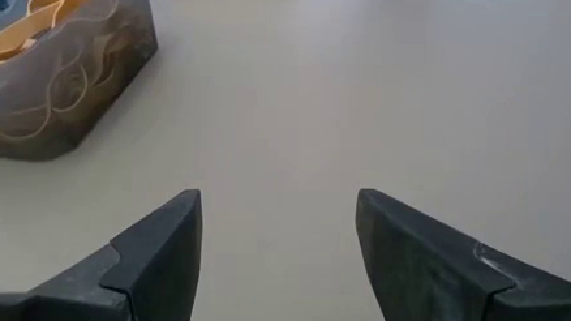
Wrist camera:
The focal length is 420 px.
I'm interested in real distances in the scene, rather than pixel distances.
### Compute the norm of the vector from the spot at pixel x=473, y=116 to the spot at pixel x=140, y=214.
8.3 in

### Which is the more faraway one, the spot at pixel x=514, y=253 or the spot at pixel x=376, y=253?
the spot at pixel x=514, y=253

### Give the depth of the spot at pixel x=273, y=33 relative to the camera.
15.0 in

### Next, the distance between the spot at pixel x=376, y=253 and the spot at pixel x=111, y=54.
12.1 in

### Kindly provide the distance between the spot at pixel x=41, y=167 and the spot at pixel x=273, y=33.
8.8 in

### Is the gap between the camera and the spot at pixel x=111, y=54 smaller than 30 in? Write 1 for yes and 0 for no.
1

